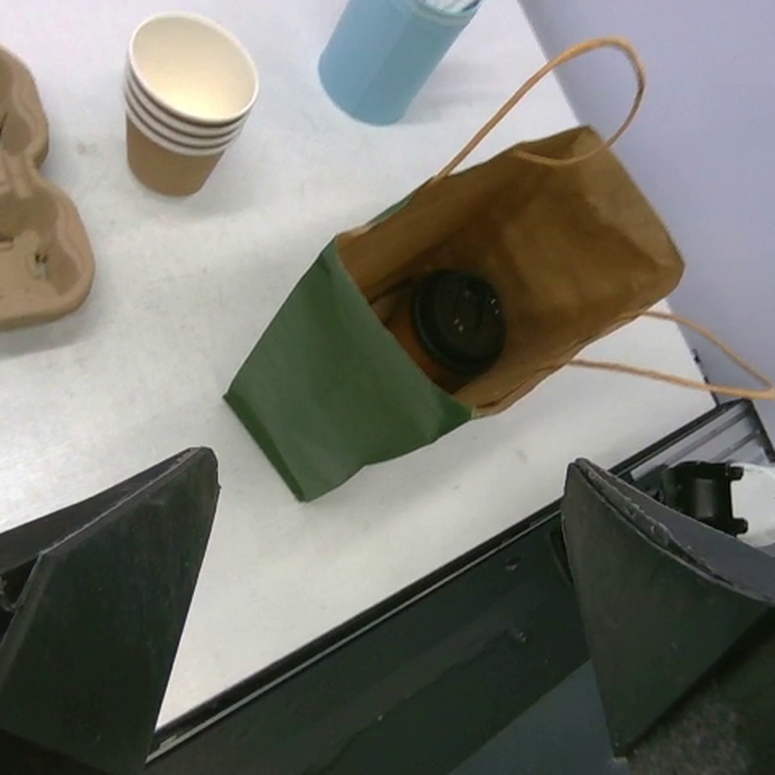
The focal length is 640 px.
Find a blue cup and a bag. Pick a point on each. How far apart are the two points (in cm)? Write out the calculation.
Blue cup: pixel (388, 44), depth ≈ 58.2 cm
Bag: pixel (546, 218), depth ≈ 45.7 cm
Gap across the image ≈ 22.9 cm
Depth gap = 58.2 - 45.7 = 12.5 cm
Straight-line distance = √(gap across the image² + depth gap²) = √(22.9² + 12.5²) = 26.1 cm
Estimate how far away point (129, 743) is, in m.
0.106
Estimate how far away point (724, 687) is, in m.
0.071
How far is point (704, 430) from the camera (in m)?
0.795
